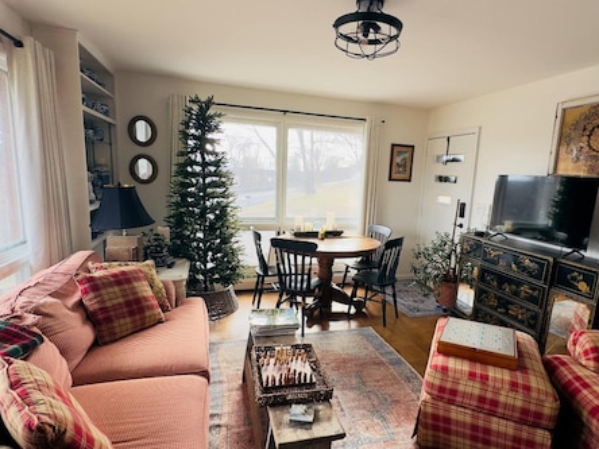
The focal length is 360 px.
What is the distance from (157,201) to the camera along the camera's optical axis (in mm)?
4084

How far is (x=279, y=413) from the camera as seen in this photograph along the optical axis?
1.46m

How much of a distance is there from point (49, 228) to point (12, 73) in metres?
0.98

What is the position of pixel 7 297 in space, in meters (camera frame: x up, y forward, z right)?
(-0.36, 1.91, -1.42)

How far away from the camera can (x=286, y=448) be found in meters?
1.36

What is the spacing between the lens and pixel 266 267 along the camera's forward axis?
139 inches

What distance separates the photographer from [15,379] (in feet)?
3.55

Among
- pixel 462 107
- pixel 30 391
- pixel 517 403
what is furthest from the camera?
pixel 462 107

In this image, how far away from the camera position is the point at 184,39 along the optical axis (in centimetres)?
278

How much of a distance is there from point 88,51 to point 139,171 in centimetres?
128

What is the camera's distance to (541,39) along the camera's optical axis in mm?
2226

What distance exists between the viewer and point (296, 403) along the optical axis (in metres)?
1.50

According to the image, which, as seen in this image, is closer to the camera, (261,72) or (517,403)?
(517,403)

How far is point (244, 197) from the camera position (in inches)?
170

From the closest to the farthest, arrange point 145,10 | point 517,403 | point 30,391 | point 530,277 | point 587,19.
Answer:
point 30,391
point 517,403
point 587,19
point 145,10
point 530,277

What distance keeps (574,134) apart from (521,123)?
575mm

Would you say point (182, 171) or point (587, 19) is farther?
point (182, 171)

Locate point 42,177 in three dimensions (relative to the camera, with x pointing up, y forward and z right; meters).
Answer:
(0.30, 2.53, -1.65)

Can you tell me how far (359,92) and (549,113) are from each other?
189 cm

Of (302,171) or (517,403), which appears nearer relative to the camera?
(517,403)

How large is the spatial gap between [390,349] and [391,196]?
240 centimetres

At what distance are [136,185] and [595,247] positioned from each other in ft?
14.0

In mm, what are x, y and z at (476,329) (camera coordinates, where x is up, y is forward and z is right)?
(-613, 1989, 1037)
